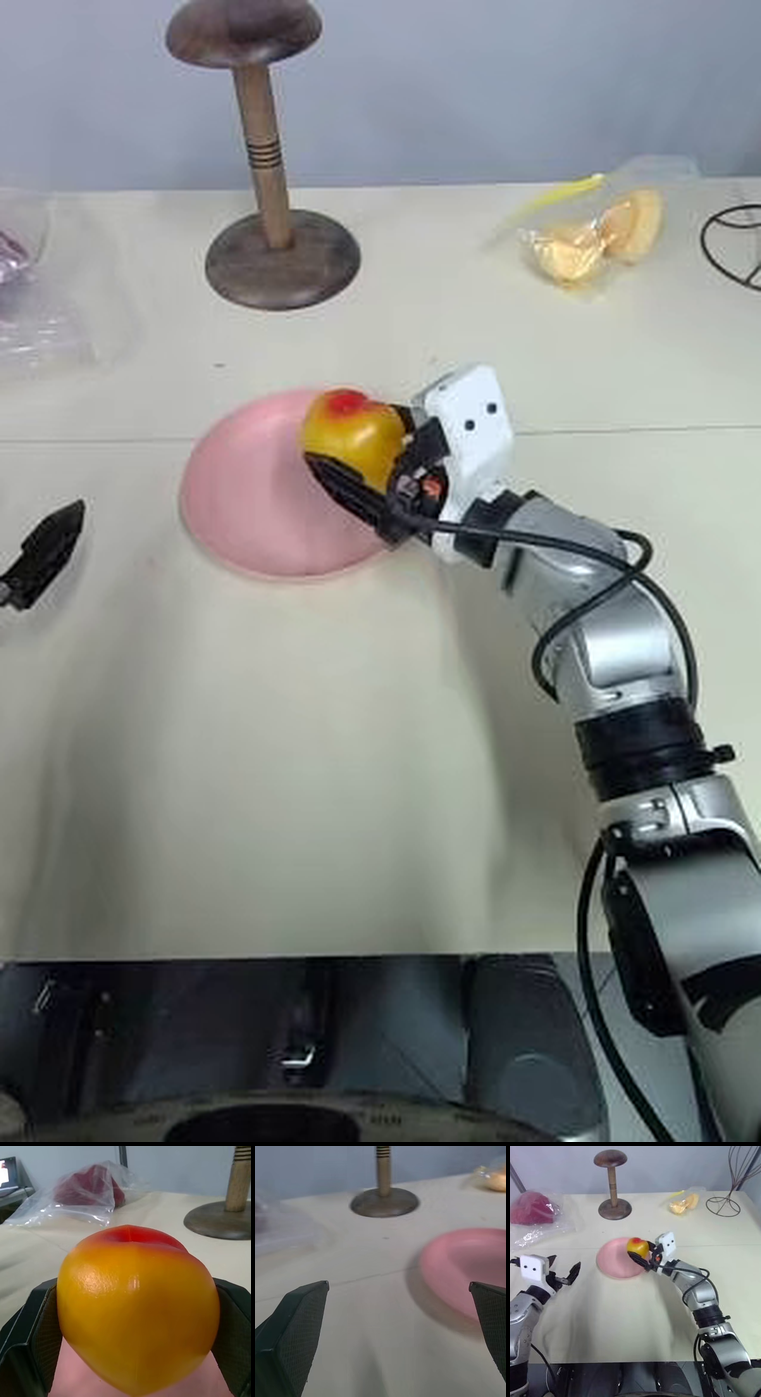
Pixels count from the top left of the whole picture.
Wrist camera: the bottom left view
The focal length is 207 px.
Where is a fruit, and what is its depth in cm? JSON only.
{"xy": [137, 1313], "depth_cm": 6.1}
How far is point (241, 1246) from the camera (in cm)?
30.1
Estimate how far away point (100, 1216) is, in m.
0.451
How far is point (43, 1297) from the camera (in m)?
0.075
